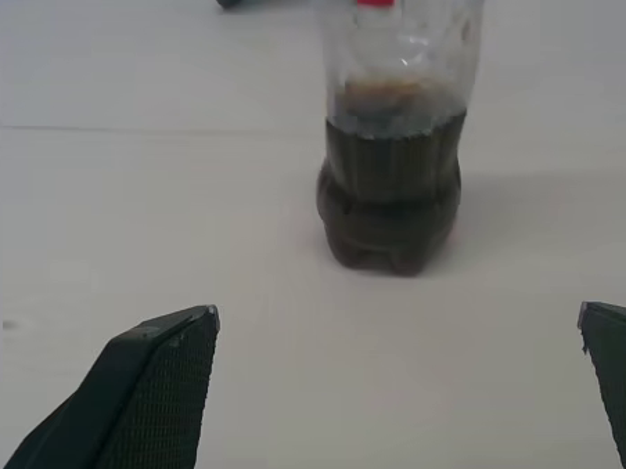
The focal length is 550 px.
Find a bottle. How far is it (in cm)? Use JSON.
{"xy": [399, 2], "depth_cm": 17.5}
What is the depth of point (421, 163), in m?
0.208
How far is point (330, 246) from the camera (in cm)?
24.7
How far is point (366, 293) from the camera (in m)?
0.245
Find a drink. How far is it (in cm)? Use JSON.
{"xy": [389, 184], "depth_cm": 21.0}
